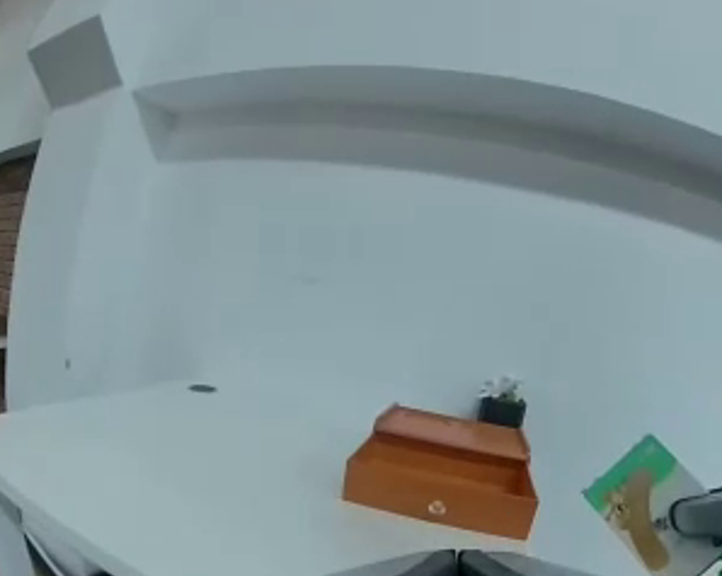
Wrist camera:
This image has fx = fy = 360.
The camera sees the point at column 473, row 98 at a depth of 0.83 meters.
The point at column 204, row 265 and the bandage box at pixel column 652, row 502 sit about 1.15 meters from each other.
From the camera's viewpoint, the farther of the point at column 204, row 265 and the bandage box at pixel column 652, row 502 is the point at column 204, row 265.
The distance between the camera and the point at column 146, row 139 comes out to 1.16 meters.
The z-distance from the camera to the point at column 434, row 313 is 0.86 meters.
